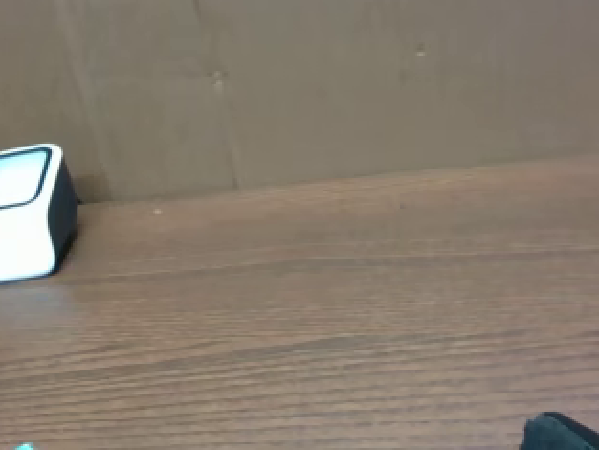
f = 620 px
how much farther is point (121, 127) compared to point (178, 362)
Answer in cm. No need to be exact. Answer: Approx. 23 centimetres.
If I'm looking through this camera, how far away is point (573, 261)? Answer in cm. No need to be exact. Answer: Approx. 45 centimetres.
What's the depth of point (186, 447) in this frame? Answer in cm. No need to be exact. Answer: Approx. 34 centimetres.
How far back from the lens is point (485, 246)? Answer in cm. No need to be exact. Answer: Approx. 48 centimetres.
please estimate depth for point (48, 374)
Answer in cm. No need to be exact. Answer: Approx. 41 centimetres.
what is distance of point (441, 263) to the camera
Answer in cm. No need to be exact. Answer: Approx. 47 centimetres.
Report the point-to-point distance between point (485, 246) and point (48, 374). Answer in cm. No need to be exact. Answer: Approx. 33 centimetres.
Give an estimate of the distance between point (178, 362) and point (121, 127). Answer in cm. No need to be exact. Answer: Approx. 32 centimetres.
